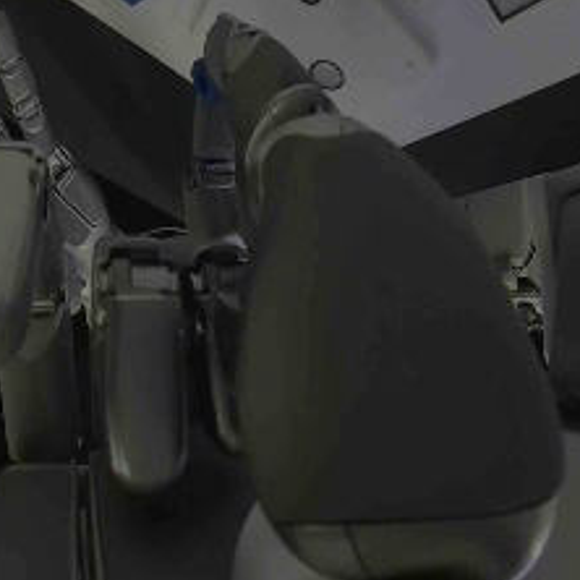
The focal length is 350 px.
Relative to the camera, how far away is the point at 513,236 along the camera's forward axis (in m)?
0.888

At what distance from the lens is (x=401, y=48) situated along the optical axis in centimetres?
15.6

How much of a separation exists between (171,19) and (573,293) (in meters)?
0.414

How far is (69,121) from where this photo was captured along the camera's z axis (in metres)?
0.379

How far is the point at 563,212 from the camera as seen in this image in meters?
0.334

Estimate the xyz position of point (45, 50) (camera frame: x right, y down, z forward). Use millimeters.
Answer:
(-239, -176, 252)

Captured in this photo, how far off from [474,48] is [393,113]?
0.071 metres

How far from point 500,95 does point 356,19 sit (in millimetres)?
93

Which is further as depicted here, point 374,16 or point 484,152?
point 484,152

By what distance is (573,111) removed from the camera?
0.157 m

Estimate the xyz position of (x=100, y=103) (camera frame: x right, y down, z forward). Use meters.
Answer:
(-0.204, -0.154, 0.317)

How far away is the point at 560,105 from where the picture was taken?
0.158 meters

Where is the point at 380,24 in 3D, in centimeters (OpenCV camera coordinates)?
(4.6, -10.2, 14.8)

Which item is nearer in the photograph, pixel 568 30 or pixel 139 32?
pixel 568 30

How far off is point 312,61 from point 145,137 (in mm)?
252

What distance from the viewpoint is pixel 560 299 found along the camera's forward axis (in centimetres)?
30.9

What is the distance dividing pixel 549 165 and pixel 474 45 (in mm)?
116

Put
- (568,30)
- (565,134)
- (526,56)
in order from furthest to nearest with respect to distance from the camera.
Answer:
(565,134)
(526,56)
(568,30)

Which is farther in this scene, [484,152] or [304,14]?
[484,152]

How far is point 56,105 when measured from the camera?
0.352 m

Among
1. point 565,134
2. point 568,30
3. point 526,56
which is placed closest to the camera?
point 568,30

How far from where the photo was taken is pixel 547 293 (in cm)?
32.9

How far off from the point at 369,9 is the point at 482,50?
0.062 meters
